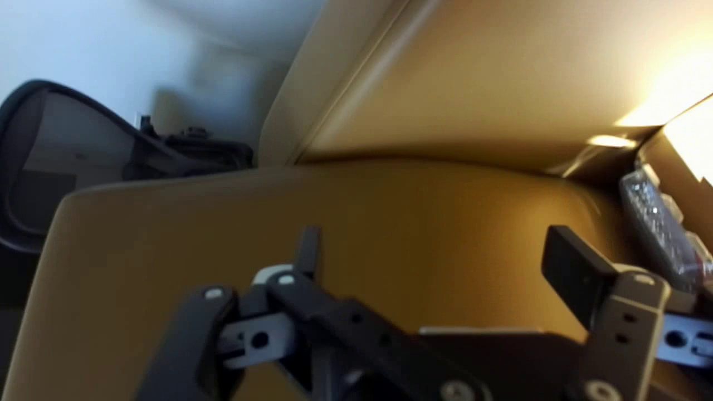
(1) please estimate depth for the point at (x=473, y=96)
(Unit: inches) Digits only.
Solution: 10.7
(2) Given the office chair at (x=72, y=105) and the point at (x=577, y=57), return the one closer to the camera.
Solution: point at (x=577, y=57)
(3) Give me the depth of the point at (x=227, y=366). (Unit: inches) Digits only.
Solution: 4.2
